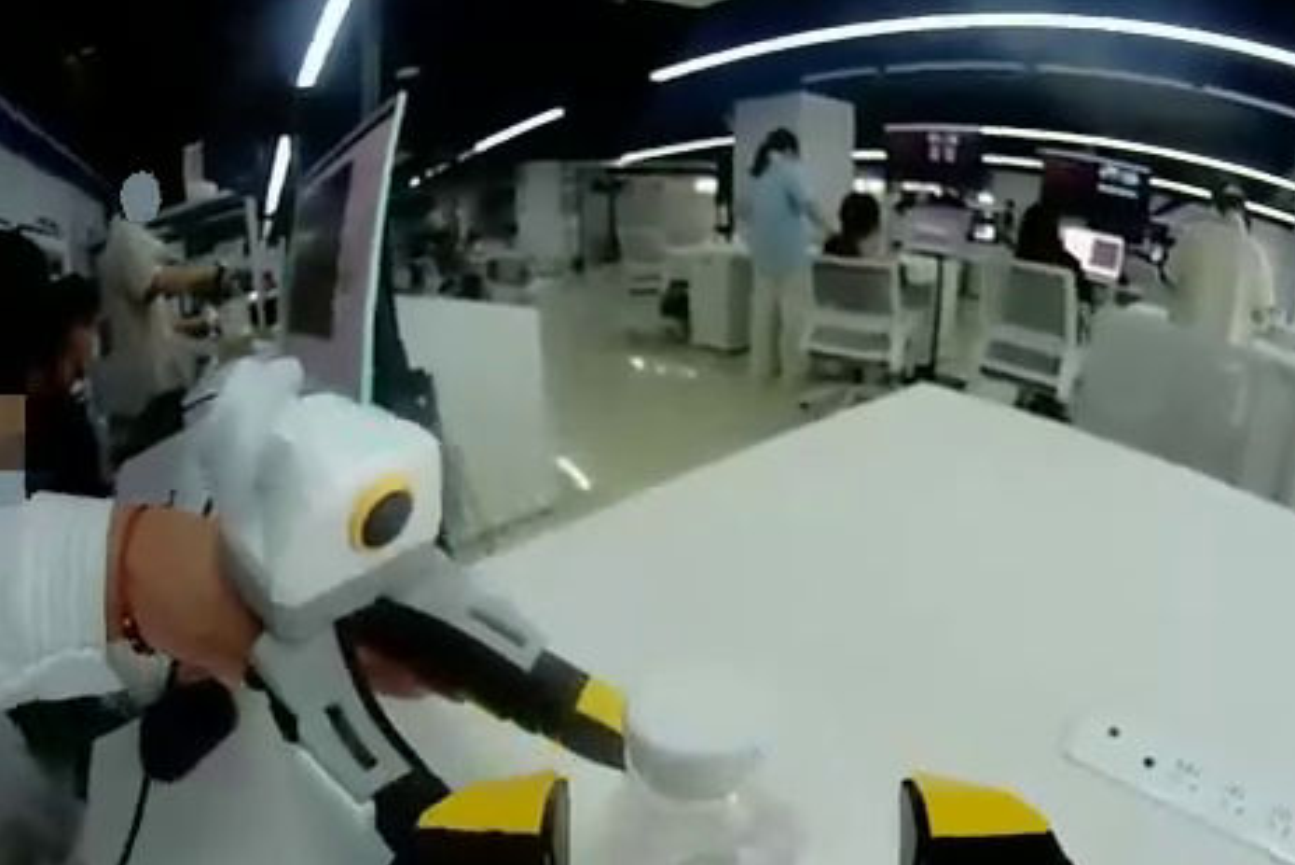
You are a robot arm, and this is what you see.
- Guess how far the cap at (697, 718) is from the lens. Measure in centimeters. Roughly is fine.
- approx. 12 centimetres
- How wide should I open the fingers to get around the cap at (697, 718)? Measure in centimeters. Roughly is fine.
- approx. 3 centimetres
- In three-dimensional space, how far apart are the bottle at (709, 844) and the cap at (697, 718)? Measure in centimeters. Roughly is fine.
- approx. 4 centimetres
